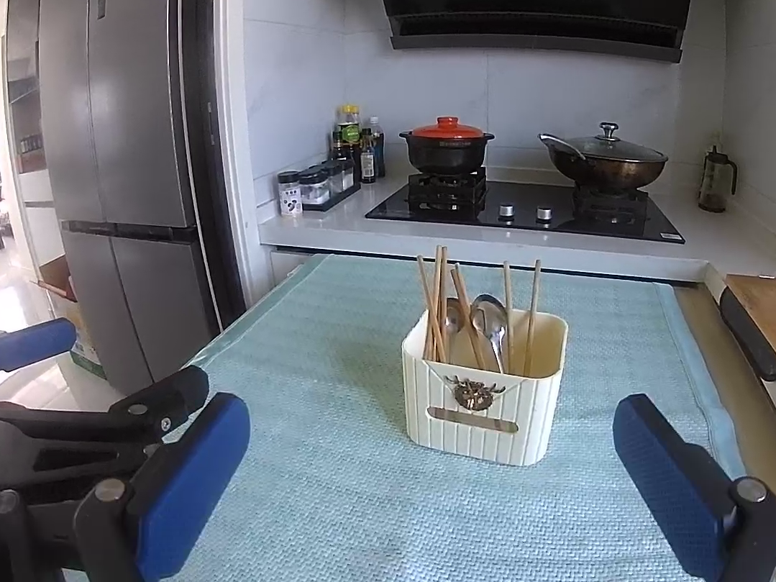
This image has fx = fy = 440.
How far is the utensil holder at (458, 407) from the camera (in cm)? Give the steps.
Real size ≈ 15.5 cm
Edge pixels: (402, 373), (558, 392)
Apparent size = √((558 - 402)² + (392 - 373)²) = 157 px
Depth = focal length · real size / apparent size = 440 · 15.5 / 157 = 43.4 cm
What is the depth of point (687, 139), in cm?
119.1
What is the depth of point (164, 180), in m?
0.98
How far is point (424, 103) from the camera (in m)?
1.37
